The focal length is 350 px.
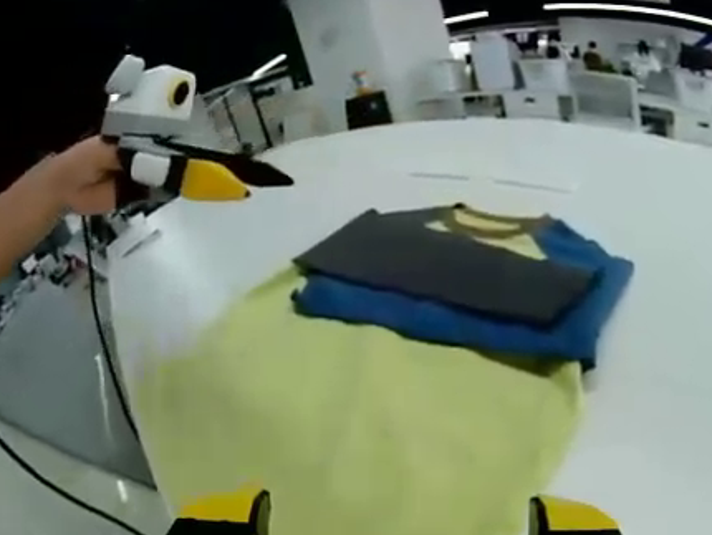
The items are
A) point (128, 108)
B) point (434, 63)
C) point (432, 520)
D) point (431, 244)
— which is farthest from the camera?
point (434, 63)

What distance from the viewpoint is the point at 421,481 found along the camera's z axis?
0.155 m

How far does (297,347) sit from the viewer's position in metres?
0.289

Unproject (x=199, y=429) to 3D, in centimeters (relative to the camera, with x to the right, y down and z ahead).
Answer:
(-12.6, 12.1, 23.4)

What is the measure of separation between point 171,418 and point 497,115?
8.933 feet

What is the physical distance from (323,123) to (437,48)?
52.42 inches

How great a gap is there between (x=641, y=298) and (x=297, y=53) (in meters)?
3.815

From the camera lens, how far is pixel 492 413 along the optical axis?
0.177 metres

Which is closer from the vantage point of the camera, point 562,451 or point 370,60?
point 562,451

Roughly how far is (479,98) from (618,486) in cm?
280.4

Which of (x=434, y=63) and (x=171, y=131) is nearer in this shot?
(x=171, y=131)

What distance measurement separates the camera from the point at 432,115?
2733 millimetres

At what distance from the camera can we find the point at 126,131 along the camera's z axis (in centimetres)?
22.0

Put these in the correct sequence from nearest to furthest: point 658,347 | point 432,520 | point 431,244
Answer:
point 432,520 → point 658,347 → point 431,244

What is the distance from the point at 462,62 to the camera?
2.314m

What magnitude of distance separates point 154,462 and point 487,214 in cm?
42.8

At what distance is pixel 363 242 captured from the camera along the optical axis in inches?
16.00

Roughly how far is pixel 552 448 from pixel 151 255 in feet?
2.958

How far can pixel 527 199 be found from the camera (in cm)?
42.0

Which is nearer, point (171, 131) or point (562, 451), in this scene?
point (562, 451)

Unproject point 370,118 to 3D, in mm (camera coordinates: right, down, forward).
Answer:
(93, -1224, 2686)

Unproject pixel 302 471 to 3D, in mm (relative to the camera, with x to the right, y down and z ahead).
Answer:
(-34, 118, 181)

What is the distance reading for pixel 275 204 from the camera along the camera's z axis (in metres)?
0.732
